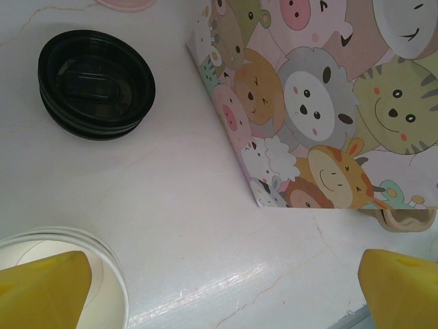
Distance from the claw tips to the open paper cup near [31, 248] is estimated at 193 millimeters.
